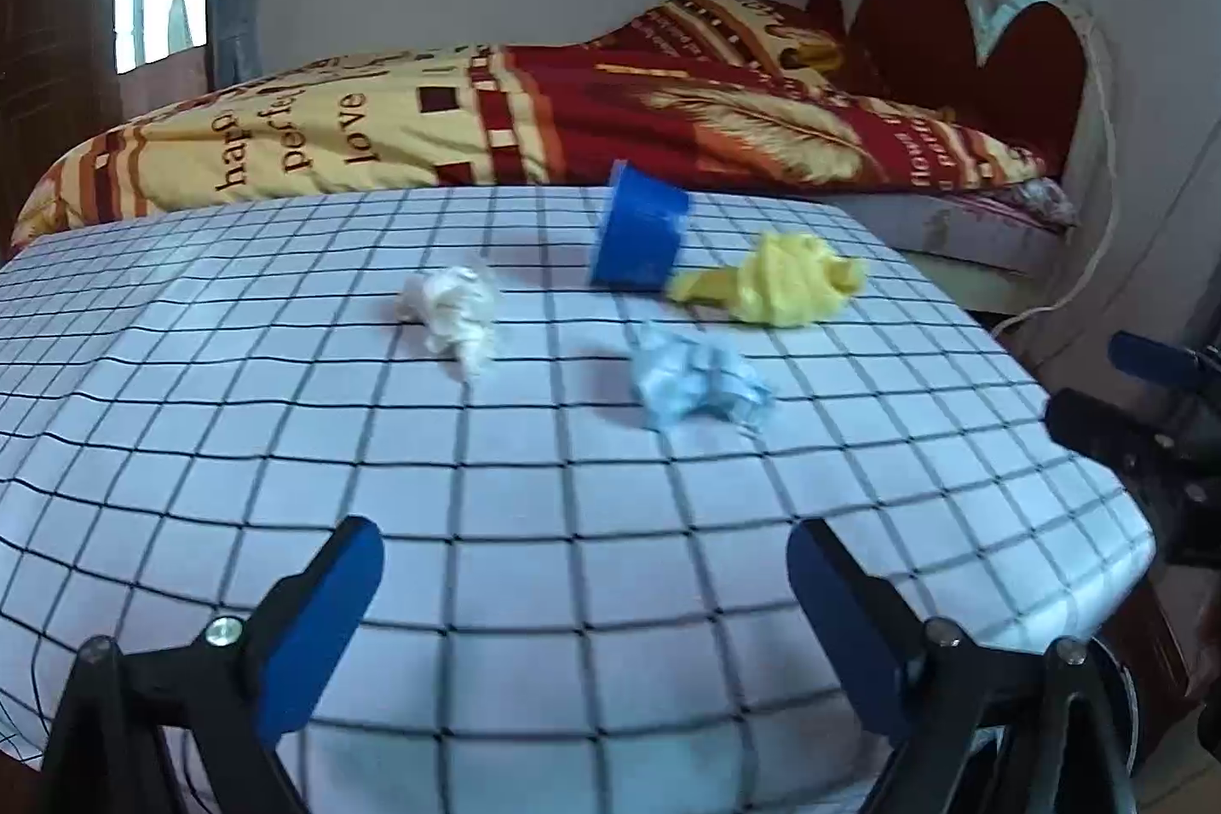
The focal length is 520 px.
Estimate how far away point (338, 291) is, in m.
0.333
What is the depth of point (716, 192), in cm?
57.2
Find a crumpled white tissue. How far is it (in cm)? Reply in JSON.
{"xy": [452, 308], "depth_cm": 26.9}
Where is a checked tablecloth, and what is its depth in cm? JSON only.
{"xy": [510, 496], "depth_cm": 20.6}
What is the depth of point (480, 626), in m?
0.159
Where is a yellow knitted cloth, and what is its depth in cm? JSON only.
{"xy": [774, 283], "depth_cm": 29.2}
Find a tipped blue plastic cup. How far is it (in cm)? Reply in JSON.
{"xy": [638, 232], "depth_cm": 30.4}
